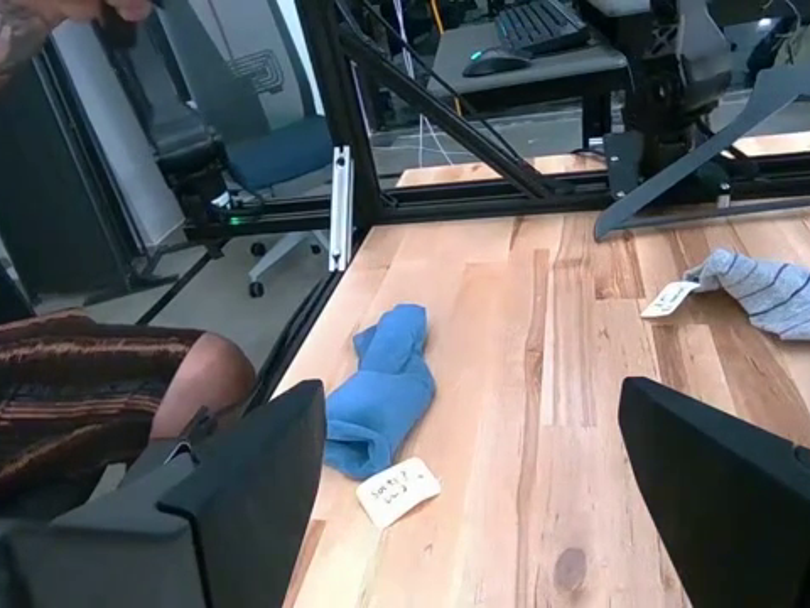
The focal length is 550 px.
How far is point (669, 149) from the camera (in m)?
0.589
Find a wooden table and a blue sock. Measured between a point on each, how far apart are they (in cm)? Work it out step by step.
Wooden table: pixel (589, 424), depth ~ 37.8 cm
Blue sock: pixel (382, 392), depth ~ 40.3 cm
Difference in the image plane ~ 14.8 cm
Depth difference = 40.3 - 37.8 = 2.5 cm
Distance = sqrt(difference in the image plane**2 + depth difference**2) = sqrt(14.8**2 + 2.5**2) = 15.0 cm
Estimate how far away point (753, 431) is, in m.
0.080
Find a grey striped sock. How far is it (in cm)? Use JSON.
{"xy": [783, 294], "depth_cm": 42.1}
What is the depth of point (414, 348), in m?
0.459
